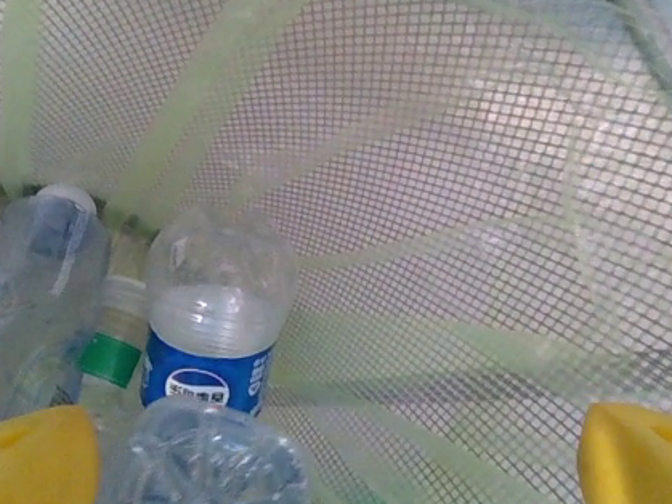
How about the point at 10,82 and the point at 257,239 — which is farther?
the point at 257,239

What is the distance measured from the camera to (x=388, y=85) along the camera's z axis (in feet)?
0.618

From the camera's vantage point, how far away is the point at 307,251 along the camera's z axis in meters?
0.249

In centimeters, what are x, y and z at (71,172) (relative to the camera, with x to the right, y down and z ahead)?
(-11.9, -3.6, 28.0)

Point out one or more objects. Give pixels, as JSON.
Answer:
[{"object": "crushed clear bottle", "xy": [21, 292]}, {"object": "blue-labelled clear bottle", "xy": [214, 333]}]

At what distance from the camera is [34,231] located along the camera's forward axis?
0.916ft

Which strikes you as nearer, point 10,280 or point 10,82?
point 10,82

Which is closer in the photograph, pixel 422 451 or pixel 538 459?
pixel 538 459

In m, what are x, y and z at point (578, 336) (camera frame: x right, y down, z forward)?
(0.066, 0.023, 0.174)

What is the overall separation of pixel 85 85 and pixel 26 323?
0.103 metres

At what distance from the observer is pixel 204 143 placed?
9.60 inches

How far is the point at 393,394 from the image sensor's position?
23.8 cm

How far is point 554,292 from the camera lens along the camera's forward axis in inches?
6.94

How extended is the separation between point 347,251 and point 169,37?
0.096 m

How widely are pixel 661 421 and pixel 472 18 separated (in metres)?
0.114

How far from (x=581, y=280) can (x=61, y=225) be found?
225 mm

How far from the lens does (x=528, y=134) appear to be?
6.70 inches

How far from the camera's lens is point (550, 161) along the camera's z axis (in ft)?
0.554
